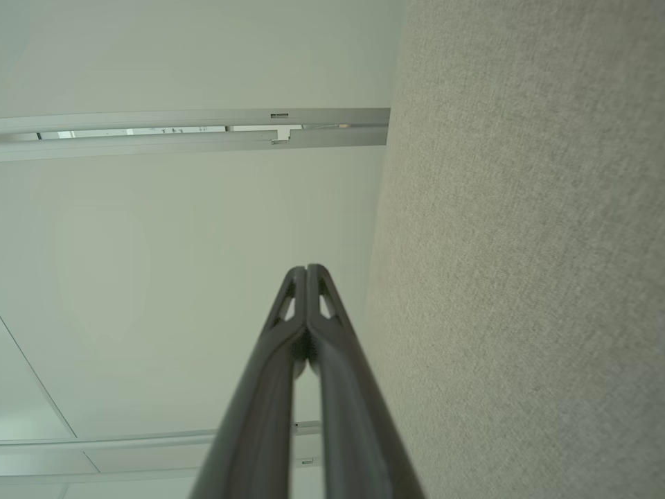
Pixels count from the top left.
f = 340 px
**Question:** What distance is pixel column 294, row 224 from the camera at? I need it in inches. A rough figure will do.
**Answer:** The depth is 31 in.

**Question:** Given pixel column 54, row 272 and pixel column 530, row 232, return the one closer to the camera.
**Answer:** Pixel column 530, row 232 is in front.

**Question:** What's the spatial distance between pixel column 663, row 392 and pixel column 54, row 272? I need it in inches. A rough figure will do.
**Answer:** Approximately 38 in.

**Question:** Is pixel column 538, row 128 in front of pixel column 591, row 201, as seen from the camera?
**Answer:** no

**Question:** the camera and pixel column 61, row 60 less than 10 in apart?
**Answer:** no

